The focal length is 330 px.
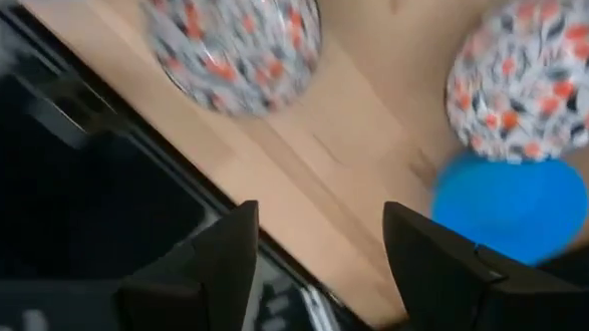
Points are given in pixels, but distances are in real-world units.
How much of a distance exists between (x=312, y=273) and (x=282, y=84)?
0.783 ft

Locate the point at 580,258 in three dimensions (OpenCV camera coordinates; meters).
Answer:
(0.274, 0.089, 0.308)

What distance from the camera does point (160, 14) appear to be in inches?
8.96

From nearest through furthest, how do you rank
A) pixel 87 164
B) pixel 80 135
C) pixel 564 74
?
pixel 564 74
pixel 80 135
pixel 87 164

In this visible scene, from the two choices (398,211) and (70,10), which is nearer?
(398,211)

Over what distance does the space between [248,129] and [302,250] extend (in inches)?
6.02

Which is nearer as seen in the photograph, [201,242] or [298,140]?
[201,242]

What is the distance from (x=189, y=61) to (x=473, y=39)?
19.9cm

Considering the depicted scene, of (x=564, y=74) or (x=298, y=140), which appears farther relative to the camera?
(x=298, y=140)

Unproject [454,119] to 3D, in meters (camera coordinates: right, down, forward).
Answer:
(0.112, -0.032, 0.226)

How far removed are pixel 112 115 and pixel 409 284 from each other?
31.3cm

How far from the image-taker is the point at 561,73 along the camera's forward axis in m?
0.213

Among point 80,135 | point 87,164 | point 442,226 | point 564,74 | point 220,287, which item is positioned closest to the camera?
point 220,287

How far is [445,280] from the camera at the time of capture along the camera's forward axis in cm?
7.2

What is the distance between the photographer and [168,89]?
1.014 ft

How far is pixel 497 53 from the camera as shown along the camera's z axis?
0.212 metres

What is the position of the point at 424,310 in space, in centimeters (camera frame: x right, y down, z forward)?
(3.3, 3.6, 8.1)

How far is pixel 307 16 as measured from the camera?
21.8 centimetres

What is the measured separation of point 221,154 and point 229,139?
20mm

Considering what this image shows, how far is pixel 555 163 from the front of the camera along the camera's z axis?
0.767 ft

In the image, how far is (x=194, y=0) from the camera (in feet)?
0.798

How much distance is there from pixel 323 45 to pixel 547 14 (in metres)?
0.151

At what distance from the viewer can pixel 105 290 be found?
33 millimetres
